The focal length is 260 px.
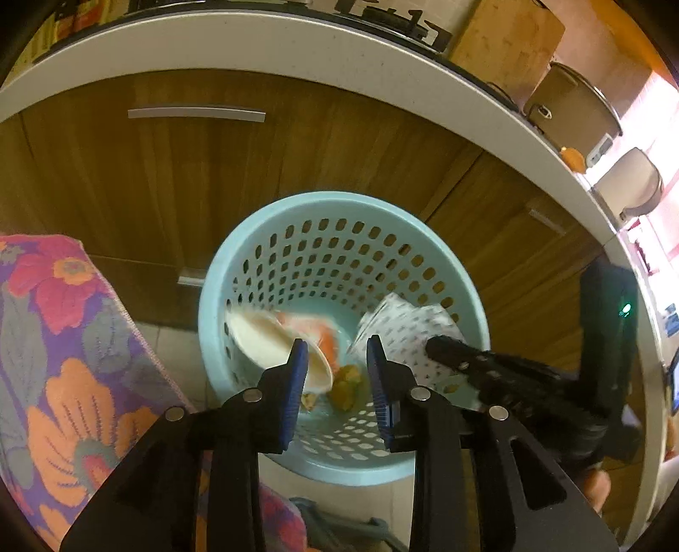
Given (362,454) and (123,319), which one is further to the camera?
(362,454)

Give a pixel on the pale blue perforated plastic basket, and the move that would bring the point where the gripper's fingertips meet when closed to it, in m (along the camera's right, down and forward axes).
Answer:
(340, 212), offset (0.001, -0.108, 0.144)

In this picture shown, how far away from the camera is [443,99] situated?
17.2 centimetres

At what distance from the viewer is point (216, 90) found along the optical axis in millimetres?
163

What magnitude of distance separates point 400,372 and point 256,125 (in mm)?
236

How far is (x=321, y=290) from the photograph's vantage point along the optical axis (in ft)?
1.309

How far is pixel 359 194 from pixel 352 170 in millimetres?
28

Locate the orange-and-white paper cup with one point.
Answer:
(276, 340)

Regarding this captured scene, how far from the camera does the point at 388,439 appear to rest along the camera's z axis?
6.7cm

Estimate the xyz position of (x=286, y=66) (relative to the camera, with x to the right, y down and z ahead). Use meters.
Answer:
(-0.040, -0.164, 0.146)

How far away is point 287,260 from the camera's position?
0.304 metres

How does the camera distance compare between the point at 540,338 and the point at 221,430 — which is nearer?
the point at 221,430

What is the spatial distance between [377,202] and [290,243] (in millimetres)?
105

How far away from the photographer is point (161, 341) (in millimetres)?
698

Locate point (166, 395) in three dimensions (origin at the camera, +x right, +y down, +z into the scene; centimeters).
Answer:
(-8.4, 5.6, 9.8)

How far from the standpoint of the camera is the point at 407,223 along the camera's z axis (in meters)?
0.279

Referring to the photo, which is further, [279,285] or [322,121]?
[279,285]

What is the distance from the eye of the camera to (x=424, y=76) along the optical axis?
0.154m

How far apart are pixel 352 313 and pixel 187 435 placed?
0.372 m
